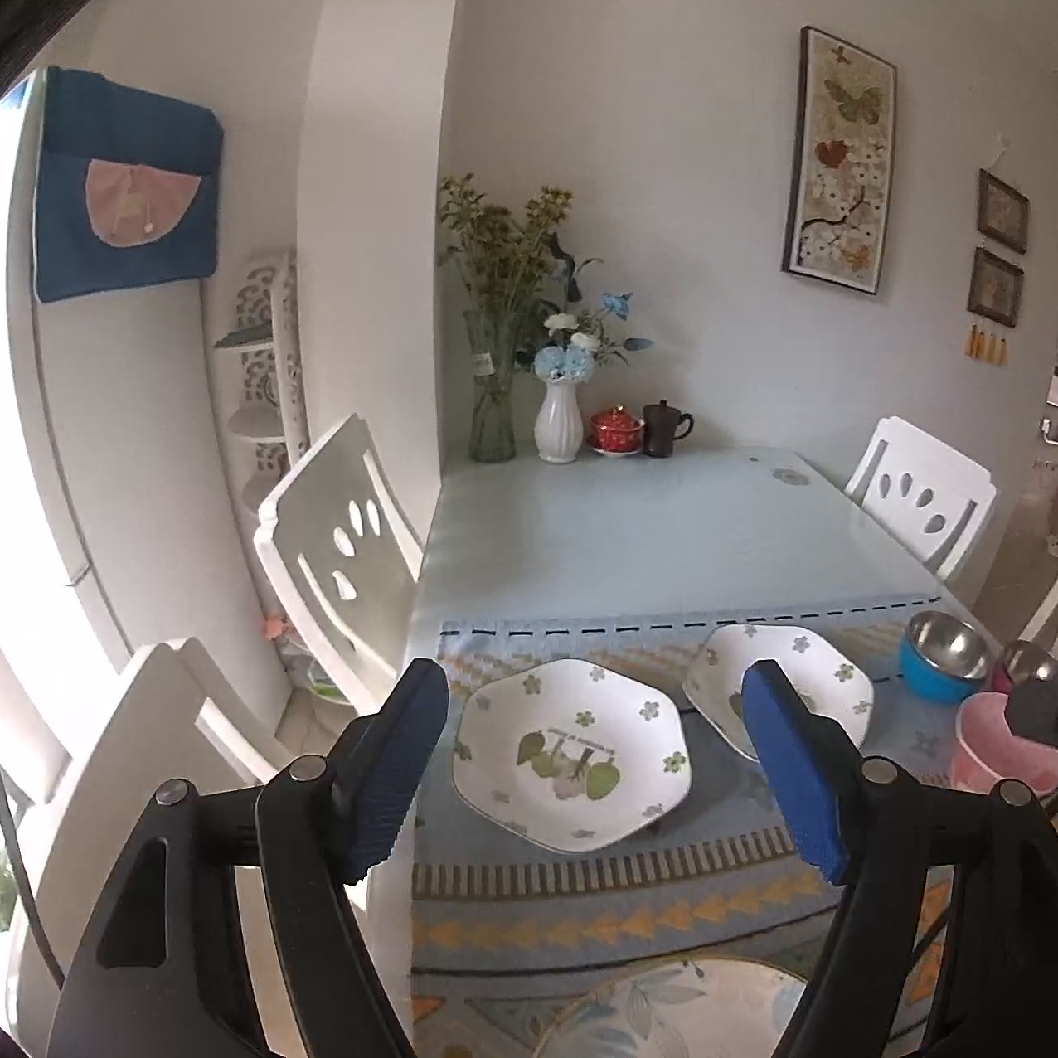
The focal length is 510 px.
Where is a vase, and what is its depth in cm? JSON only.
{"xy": [560, 415], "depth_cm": 92.1}
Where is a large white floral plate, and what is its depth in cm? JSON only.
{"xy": [570, 753], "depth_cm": 39.8}
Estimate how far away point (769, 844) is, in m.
0.328
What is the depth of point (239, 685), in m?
0.982
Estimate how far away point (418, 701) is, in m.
0.098
